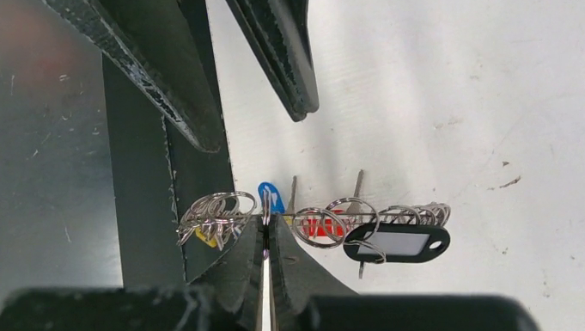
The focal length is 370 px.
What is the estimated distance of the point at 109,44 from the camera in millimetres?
96

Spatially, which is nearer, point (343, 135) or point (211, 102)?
point (211, 102)

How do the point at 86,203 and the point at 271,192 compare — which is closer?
the point at 271,192

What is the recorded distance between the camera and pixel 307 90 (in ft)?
0.35

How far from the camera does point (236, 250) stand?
0.10 m

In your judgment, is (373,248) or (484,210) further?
(484,210)

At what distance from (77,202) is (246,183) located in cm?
18.4

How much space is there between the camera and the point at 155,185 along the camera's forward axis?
1.174 feet

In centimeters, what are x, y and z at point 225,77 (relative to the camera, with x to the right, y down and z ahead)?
(-6.6, -8.6, 36.4)

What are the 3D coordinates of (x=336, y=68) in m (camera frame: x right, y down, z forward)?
(0.039, -0.089, 0.346)

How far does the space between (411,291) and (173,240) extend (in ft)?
0.71

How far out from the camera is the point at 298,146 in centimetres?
34.0

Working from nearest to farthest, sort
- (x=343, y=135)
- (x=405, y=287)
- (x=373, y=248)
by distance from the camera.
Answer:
1. (x=373, y=248)
2. (x=405, y=287)
3. (x=343, y=135)

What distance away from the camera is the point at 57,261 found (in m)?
0.36

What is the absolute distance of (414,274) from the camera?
306 mm

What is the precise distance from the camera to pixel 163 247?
346mm

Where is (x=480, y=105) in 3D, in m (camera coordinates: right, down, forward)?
(0.156, -0.050, 0.320)

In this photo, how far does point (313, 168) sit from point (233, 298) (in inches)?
10.56

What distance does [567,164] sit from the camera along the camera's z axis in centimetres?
30.1

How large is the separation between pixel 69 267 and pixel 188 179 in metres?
0.16

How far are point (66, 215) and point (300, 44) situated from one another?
363 millimetres

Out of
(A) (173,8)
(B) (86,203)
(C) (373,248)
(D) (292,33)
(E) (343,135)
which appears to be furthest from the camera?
(B) (86,203)

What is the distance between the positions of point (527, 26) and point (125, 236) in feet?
1.34
